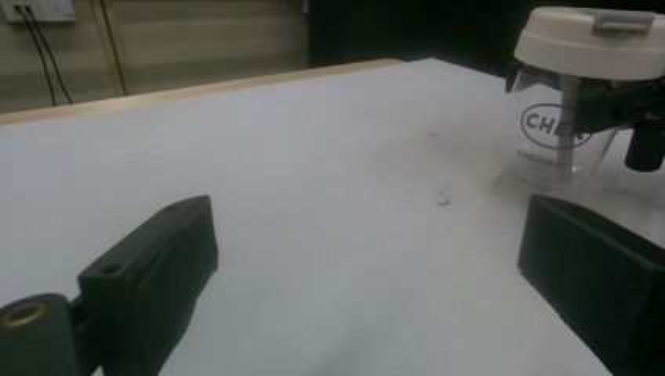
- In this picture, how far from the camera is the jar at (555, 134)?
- 8.8 inches
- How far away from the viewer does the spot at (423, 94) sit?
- 19.1 inches
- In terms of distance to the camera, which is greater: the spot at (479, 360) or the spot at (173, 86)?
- the spot at (173, 86)
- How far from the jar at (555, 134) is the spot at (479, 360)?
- 6.1 inches
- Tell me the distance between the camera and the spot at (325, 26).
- 62.3 inches
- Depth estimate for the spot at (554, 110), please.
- 8.6 inches
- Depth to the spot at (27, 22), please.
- 42.2 inches
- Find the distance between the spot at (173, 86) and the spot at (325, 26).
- 29.4 inches
